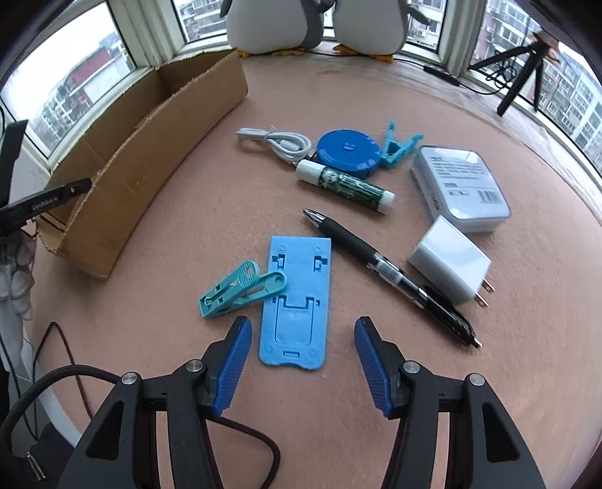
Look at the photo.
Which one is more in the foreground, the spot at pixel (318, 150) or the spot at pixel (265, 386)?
The spot at pixel (265, 386).
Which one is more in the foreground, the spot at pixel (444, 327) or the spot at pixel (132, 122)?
The spot at pixel (444, 327).
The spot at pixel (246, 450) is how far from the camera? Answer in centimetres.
About 10.4 centimetres.
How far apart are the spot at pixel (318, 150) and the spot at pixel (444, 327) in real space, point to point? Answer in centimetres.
About 15.2 centimetres.
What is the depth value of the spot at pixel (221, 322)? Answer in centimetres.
About 13.4 centimetres.
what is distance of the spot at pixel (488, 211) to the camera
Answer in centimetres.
About 12.1 centimetres.
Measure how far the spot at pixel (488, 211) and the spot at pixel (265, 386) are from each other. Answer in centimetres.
About 18.5 centimetres.
